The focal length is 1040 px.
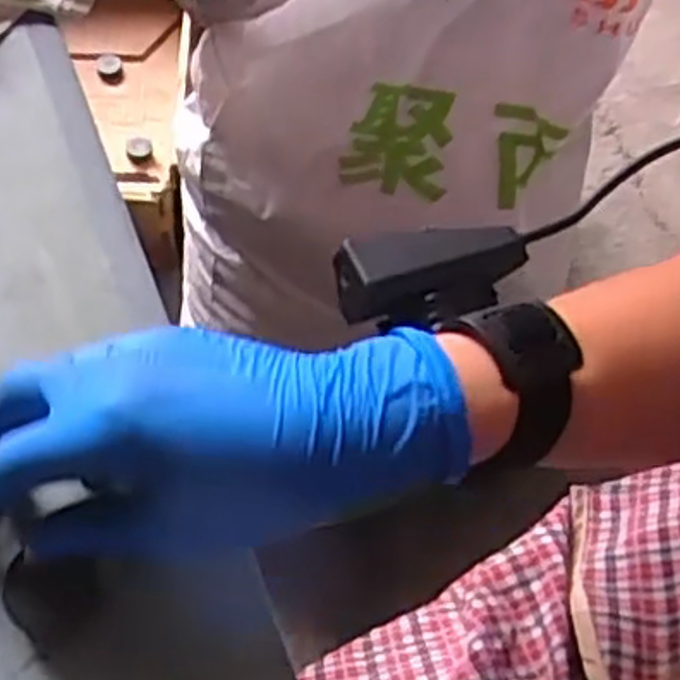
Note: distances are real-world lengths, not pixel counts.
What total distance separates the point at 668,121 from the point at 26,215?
47.16 inches

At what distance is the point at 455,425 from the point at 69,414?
0.417 feet

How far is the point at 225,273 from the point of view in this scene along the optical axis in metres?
0.94

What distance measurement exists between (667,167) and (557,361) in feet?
3.72

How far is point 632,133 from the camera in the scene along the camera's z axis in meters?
1.44

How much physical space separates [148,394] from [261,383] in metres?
0.04

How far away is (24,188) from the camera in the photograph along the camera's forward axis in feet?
1.53

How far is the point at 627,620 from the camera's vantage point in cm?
42.6

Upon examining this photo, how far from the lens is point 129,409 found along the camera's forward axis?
328mm

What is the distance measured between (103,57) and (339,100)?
772mm

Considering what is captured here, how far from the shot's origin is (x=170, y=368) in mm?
343

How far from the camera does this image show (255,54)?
75.3 cm

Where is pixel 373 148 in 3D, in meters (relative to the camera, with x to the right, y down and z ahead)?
(0.024, -0.143, 0.769)

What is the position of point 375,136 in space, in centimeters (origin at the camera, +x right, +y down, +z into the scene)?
(2.5, -15.1, 76.6)

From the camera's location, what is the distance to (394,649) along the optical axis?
0.47 metres

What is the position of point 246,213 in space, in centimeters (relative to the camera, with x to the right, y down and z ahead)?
(-7.7, -10.4, 84.9)

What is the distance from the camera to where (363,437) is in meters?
0.34

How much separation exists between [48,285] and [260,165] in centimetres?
42.2
